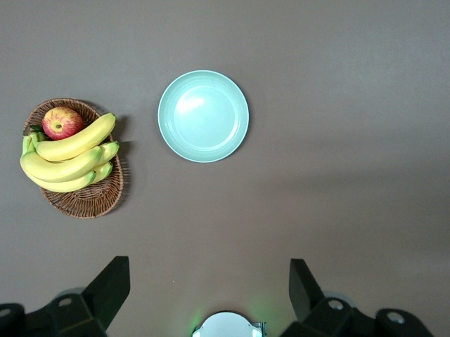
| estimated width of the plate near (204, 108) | 7.7 in |
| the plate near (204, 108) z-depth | 24.0 in |
